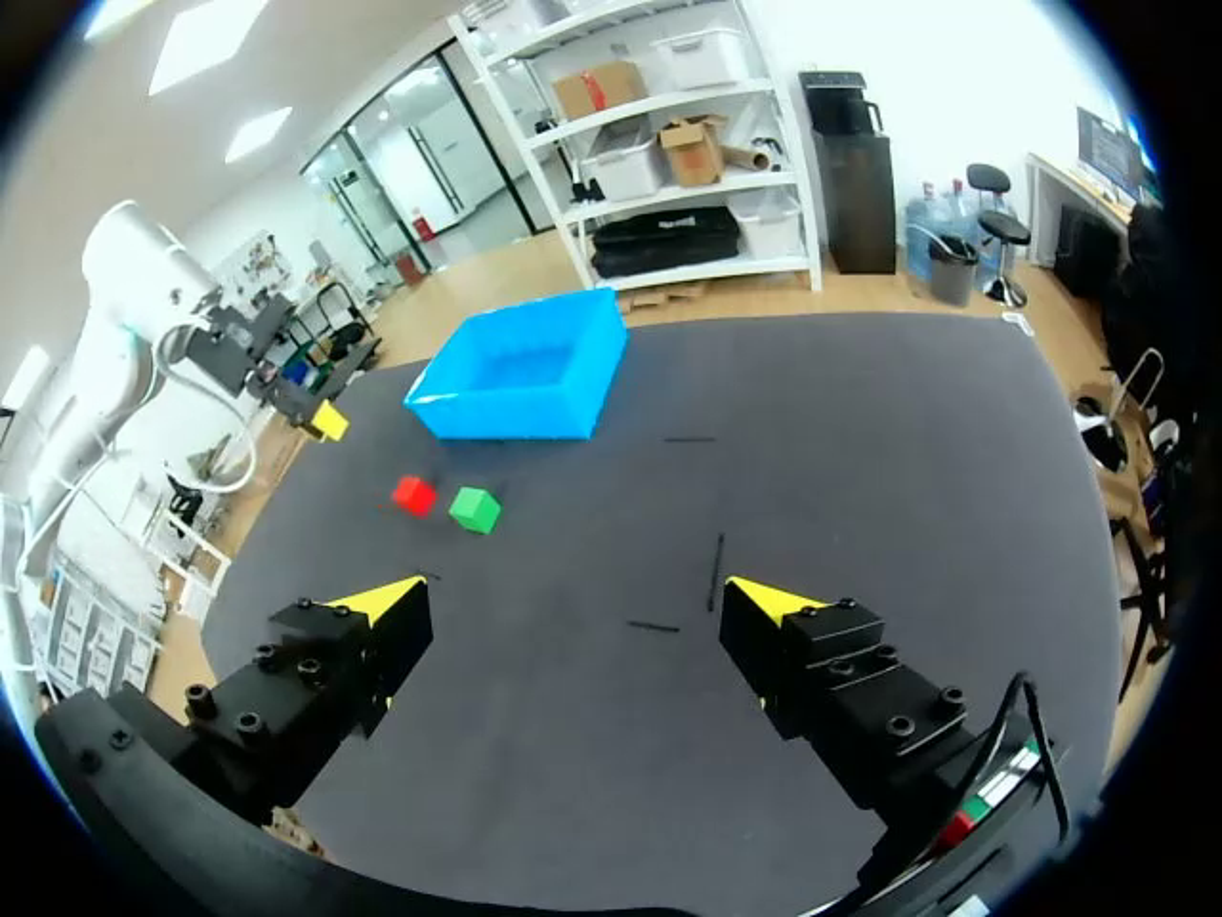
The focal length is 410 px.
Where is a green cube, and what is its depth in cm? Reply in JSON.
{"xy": [478, 511], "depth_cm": 34.9}
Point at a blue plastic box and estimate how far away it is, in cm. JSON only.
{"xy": [524, 371], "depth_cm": 51.2}
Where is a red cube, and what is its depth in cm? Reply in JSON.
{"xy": [413, 495], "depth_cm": 39.8}
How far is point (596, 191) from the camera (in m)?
1.59
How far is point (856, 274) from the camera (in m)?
1.48
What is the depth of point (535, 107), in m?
2.41
